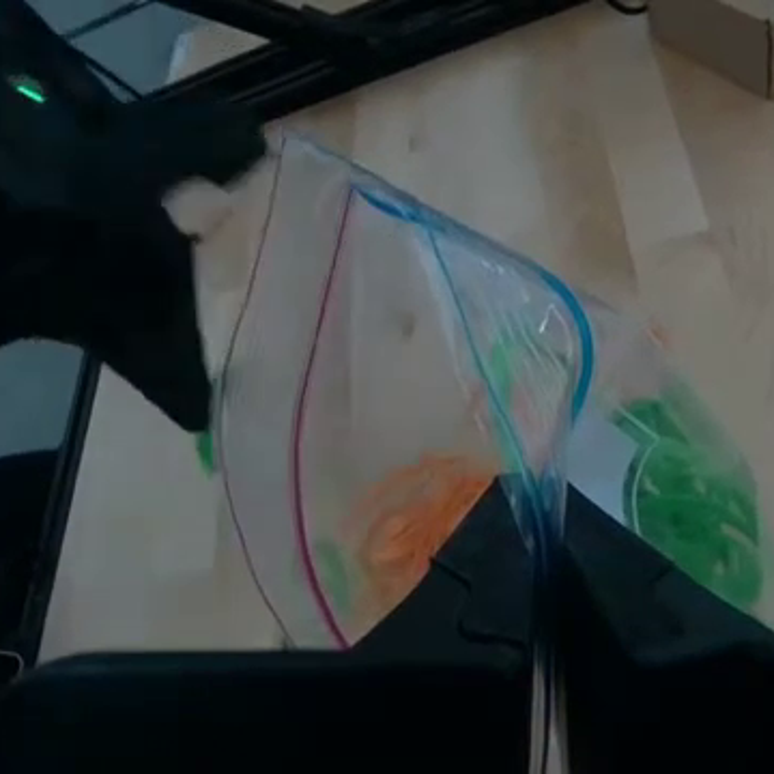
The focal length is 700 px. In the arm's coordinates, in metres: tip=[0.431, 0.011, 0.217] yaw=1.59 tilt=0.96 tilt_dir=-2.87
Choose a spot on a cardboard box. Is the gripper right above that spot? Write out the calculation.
Cardboard box: at (762, 41)
Where the gripper would land: (664, 702)
Gap right in the image ~ 0.105 m
Gap up in the image ~ 0.312 m
Image right, in the arm's axes = (cos(yaw), sin(yaw)) = (cos(1.59), sin(1.59)) = (-0.019, 1.000)
Image up, in the arm's axes = (-sin(yaw), cos(yaw)) = (-1.000, -0.019)
Move = gap right * image right + gap up * image up = 0.105 * (-0.019, 1.000) + 0.312 * (-1.000, -0.019) = (-0.314, 0.099) m
Target = tip + move = (0.431, 0.011) + (-0.314, 0.099) = (0.117, 0.110) m
Length of the move = sqrt((-0.314)**2 + 0.099**2) = 0.329 m
Lined up (within 0.02 m)? 0.329 >= 0.02, so no
